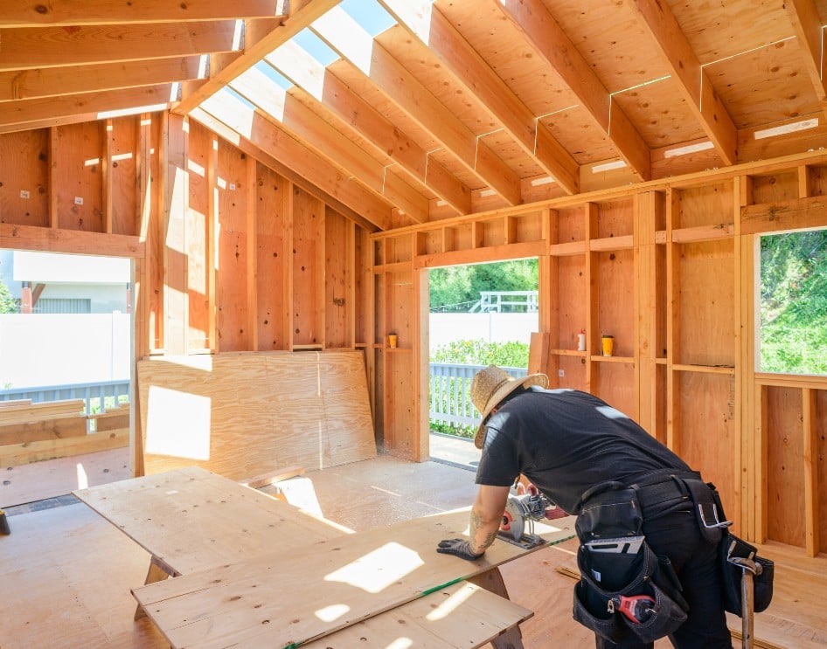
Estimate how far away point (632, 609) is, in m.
1.646
